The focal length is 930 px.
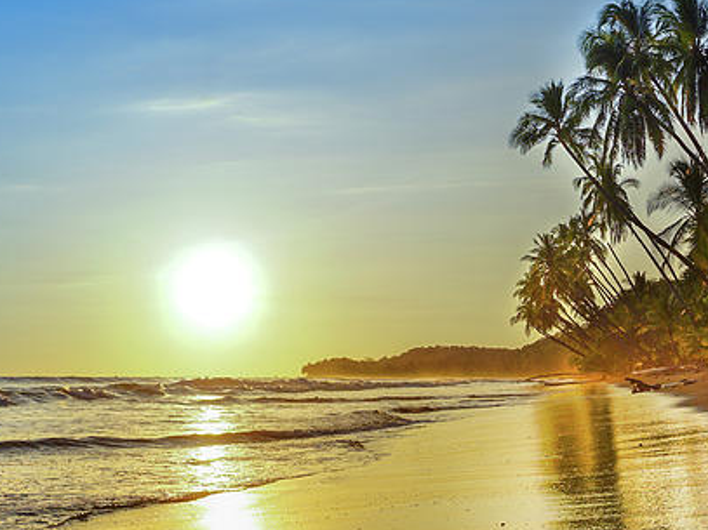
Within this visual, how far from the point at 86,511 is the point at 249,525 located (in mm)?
2161

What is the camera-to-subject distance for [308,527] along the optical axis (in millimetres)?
6379

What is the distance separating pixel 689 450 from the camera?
8774 mm

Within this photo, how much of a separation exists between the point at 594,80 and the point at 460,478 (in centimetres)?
3216

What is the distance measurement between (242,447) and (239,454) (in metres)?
1.15

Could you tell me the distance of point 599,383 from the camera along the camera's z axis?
186ft

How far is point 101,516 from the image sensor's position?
805 centimetres

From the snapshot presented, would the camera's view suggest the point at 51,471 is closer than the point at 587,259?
Yes

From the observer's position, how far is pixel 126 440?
15.8m

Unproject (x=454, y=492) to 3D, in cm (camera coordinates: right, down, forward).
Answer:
(82, 183, 753)

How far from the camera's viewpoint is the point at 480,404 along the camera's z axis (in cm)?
3179

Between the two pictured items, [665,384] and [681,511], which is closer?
[681,511]

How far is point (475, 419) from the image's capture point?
20.8 metres

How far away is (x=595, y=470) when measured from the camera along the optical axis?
26.9ft

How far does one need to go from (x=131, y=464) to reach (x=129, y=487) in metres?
2.40

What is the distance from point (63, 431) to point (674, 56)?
2692cm

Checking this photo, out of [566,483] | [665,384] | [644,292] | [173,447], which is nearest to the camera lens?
[566,483]

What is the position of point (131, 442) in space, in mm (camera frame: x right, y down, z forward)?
(-3426, 2787, 15596)

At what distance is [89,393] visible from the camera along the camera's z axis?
1362 inches

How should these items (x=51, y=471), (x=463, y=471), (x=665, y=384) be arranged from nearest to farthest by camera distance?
(x=463, y=471) < (x=51, y=471) < (x=665, y=384)

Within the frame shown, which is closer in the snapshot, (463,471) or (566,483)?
(566,483)

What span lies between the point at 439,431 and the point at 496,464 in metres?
7.16

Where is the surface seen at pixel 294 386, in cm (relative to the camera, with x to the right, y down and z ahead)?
(-340, 738, 5842)
